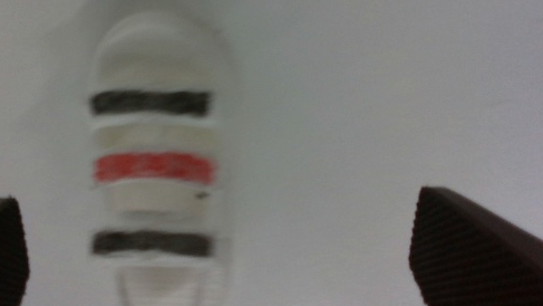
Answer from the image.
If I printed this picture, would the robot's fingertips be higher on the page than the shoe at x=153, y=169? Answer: no
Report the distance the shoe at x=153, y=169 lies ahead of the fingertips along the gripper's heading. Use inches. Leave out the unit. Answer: 1.8
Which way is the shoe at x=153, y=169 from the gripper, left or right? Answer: left
